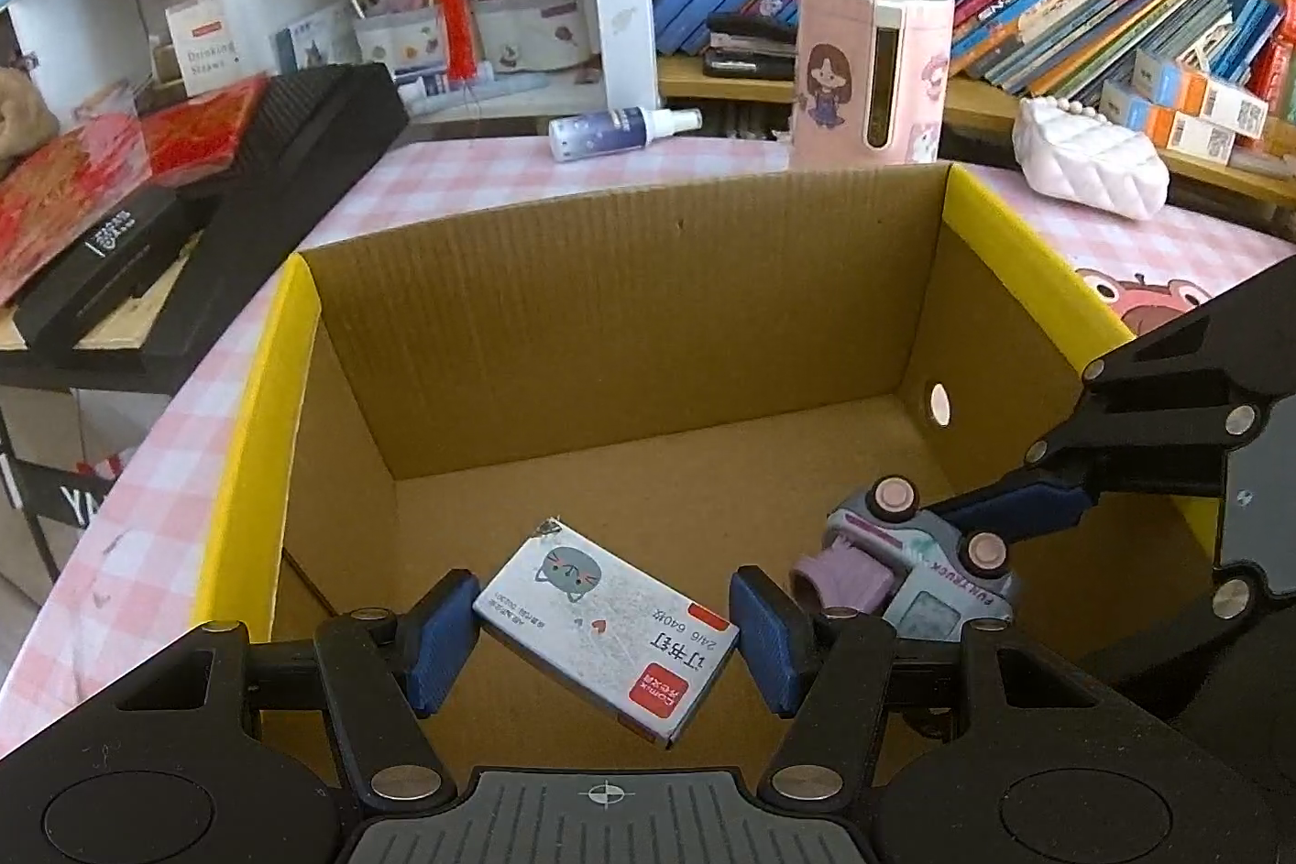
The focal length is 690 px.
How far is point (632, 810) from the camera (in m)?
0.056
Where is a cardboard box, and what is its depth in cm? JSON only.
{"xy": [625, 326], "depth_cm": 24.6}
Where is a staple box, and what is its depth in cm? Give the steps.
Location: (608, 628)
Edge pixels: (506, 561), (709, 694)
Apparent span = sqrt((709 - 506)^2 + (694 - 561)^2) = 243 px
Real span ≈ 5.1 cm
Distance from the camera = focal length * real span / apparent span = 690 * 5.1 / 243 = 14.5 cm
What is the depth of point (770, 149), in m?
0.485
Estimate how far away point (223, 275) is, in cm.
39.8
